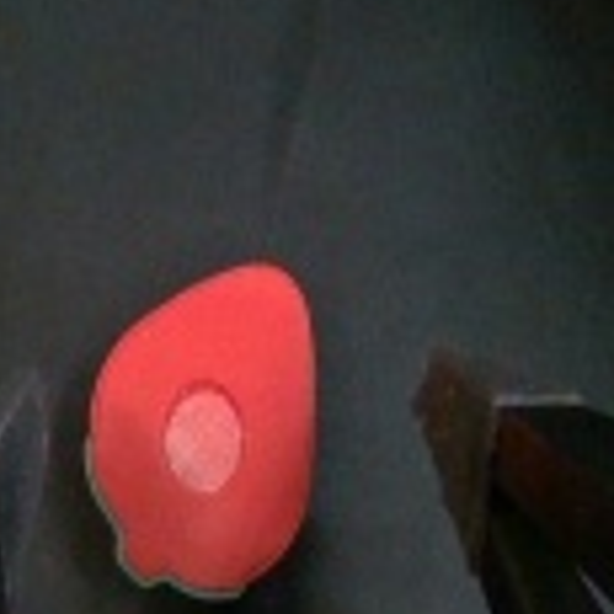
> Find the distance between pixel (541, 563) and the camera. (Unit: meters) Round it.
about 0.13 meters
> Ranking pixel (600, 520) and pixel (242, 248) by distance from the camera, which comes out farther?
pixel (242, 248)
> What distance is pixel (568, 493) from the camera at, in meters? Round it.
about 0.11 meters
> How far is it from pixel (541, 563) over to pixel (568, 493), in meters? Round it.
about 0.02 meters
